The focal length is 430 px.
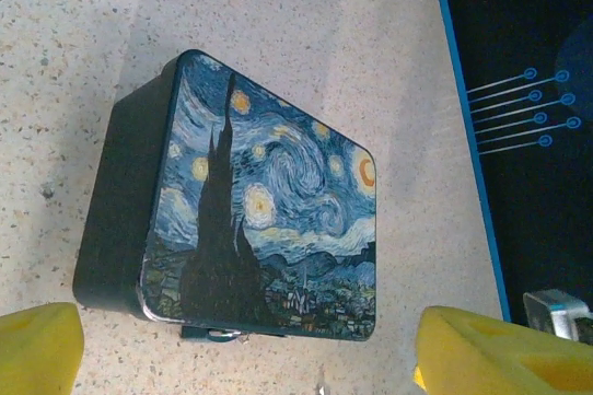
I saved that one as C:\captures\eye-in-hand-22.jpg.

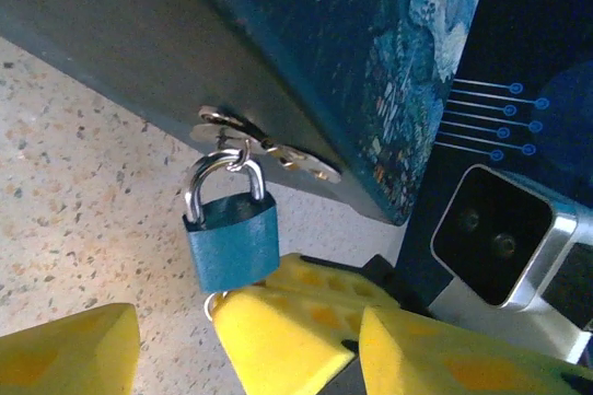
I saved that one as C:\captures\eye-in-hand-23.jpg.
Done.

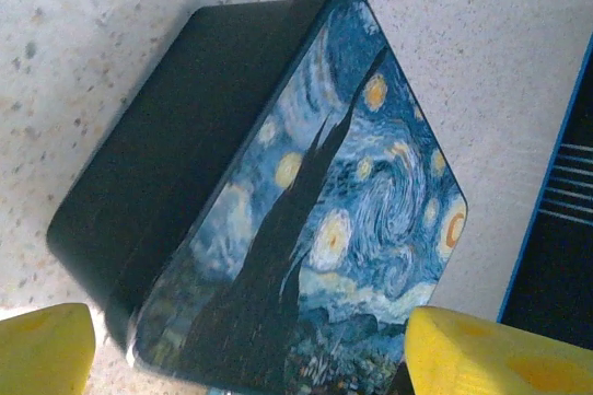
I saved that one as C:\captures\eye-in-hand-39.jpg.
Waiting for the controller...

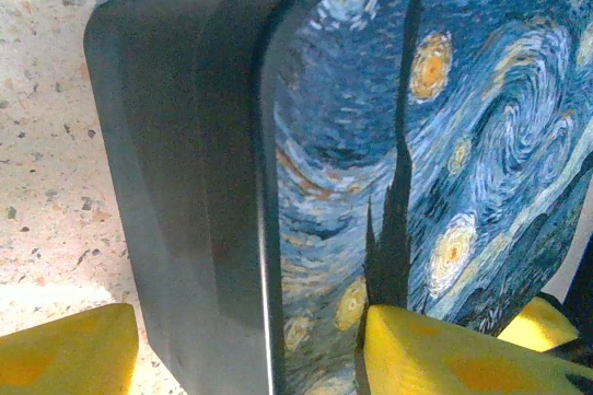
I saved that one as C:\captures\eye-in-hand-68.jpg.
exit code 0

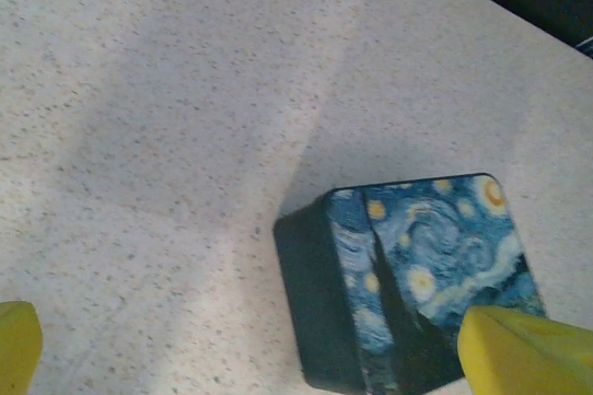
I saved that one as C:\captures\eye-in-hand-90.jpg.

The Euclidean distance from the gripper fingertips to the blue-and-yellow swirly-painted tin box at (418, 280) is 0.213 m.
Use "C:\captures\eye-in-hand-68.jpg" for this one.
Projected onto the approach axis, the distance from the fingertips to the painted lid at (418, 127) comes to 0.006 m.
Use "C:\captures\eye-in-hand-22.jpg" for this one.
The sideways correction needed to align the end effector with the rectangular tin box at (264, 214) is 0.008 m right.
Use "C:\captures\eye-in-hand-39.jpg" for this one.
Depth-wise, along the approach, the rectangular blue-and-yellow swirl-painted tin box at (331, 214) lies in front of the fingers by 0.059 m.
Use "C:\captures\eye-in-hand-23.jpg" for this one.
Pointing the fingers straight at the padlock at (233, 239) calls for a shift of 0.004 m left and 0.007 m up.
